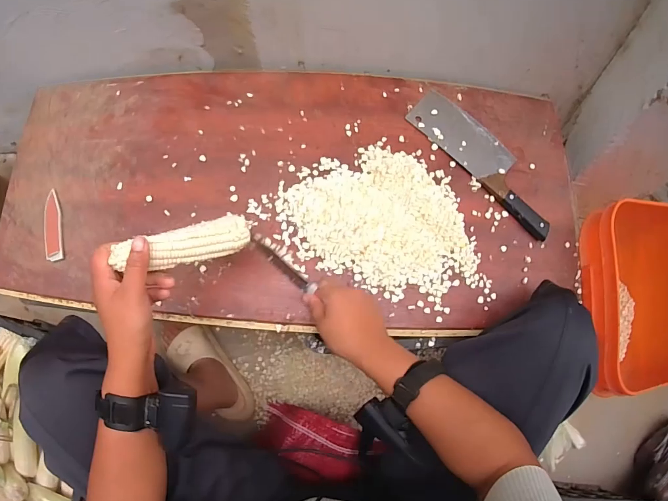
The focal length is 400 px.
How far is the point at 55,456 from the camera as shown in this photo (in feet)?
1.05

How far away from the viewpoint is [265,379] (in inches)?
30.10

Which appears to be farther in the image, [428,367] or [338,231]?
[338,231]

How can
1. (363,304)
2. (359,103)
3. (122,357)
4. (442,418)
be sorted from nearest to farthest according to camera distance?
(122,357)
(442,418)
(363,304)
(359,103)

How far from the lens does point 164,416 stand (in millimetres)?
328

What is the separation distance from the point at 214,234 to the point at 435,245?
0.31 m

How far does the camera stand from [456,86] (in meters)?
0.63

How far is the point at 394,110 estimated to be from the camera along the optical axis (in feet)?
1.99

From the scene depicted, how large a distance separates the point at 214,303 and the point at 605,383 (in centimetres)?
61.2

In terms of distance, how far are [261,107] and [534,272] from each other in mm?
498

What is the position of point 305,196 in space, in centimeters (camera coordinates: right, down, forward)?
(-3.9, -7.4, 55.7)

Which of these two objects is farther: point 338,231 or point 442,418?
point 338,231

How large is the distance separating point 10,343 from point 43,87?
527 mm

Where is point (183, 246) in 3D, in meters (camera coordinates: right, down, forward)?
(-0.150, -0.004, 0.385)

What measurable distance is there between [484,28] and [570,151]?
1.157ft

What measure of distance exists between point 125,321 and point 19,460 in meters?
0.59

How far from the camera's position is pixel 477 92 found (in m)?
0.63

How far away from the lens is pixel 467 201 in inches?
23.19

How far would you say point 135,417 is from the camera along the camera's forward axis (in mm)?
321

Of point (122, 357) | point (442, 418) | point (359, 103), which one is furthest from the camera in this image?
point (359, 103)

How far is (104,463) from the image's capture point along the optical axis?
0.30 metres

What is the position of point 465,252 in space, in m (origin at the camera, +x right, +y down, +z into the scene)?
(0.194, 0.004, 0.568)
